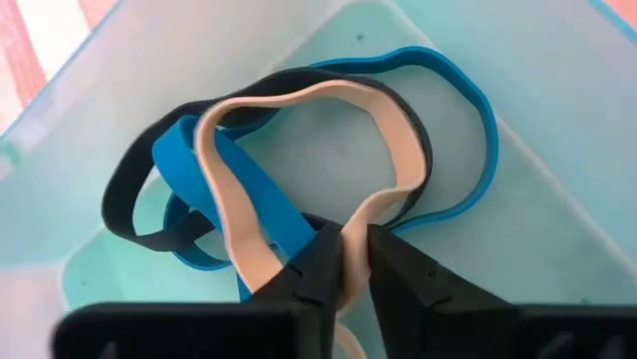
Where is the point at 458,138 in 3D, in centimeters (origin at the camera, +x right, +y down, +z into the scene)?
(5.3, -1.7, 12.5)

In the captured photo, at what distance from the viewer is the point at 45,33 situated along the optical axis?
0.20 meters

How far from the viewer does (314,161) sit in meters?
0.14

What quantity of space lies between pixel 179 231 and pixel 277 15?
10.8cm

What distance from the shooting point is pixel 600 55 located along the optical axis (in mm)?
112

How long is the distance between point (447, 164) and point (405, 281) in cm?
7.0

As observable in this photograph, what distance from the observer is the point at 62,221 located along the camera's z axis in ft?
0.63

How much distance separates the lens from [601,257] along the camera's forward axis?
4.30 inches

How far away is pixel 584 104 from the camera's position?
11.3 centimetres

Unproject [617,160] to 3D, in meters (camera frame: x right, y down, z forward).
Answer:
(0.101, -0.007, 0.109)

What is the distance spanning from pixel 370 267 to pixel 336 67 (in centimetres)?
8.1

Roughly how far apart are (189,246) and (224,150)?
55 millimetres

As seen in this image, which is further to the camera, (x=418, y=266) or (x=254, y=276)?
(x=254, y=276)

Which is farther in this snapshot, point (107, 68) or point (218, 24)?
point (107, 68)

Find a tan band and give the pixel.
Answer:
[350,261]

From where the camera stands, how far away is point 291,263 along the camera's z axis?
0.247 ft

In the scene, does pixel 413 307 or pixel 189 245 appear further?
pixel 189 245

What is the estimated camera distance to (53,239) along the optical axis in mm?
193
